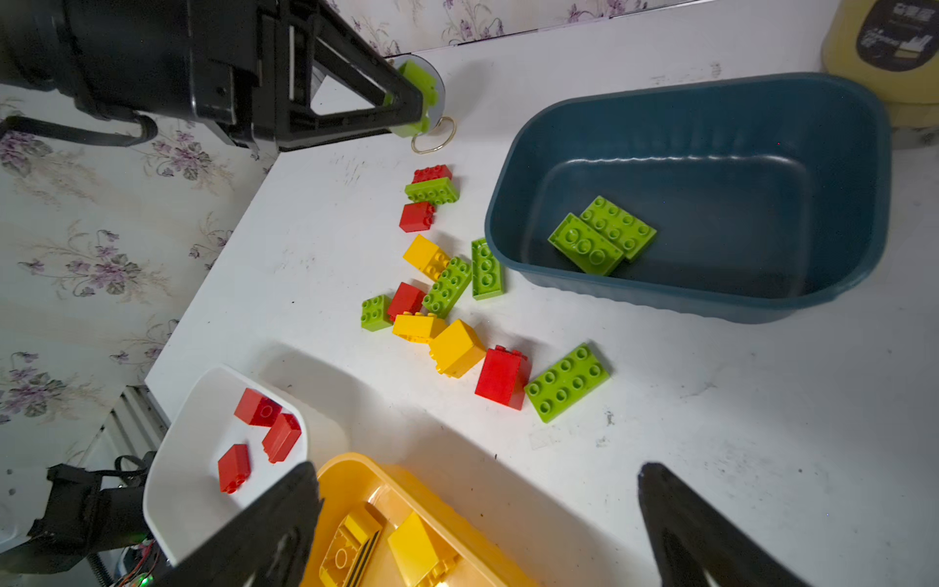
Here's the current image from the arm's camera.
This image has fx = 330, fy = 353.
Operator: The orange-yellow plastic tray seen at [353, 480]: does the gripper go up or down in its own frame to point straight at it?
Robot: It's down.
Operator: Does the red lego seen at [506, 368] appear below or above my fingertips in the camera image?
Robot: The red lego seen at [506, 368] appears above the fingertips in the camera image.
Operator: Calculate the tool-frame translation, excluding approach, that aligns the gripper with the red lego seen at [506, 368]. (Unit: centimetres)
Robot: In the gripper frame, pointing the fingers straight at the red lego seen at [506, 368] calls for a shift of 2.8 cm to the right and 8.8 cm down.
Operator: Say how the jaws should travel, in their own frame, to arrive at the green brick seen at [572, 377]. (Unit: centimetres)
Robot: It's 8.0 cm to the right, 8.9 cm down and 14.4 cm forward.
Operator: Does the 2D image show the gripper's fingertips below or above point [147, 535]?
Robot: The gripper's fingertips appear above point [147, 535] in the 2D image.
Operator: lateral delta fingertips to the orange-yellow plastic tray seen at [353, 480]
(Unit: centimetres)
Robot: 10.7 cm to the left, more or less.
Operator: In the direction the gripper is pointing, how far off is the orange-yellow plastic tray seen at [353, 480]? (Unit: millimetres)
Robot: 131 mm forward.
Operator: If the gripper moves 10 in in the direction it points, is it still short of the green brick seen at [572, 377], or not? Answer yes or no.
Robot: No.
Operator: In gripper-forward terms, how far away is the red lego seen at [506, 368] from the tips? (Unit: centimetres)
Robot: That'd be 15.4 cm.
